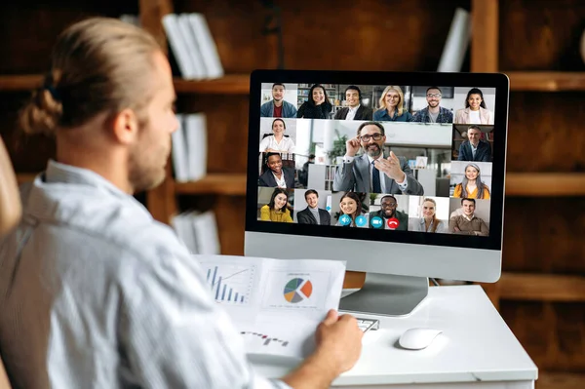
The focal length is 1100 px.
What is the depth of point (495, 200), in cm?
256.9
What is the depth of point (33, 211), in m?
2.002
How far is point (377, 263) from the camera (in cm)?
267.7
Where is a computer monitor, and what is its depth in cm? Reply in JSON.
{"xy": [379, 177], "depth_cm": 263.8}
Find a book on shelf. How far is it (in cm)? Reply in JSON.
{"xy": [189, 147], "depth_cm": 385.4}
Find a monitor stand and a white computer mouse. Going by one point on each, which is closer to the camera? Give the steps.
Monitor stand: at (387, 294), depth ≈ 270.5 cm
White computer mouse: at (418, 337), depth ≈ 238.5 cm
Compare the depths: 238.5 < 270.5
Closer to the camera: white computer mouse
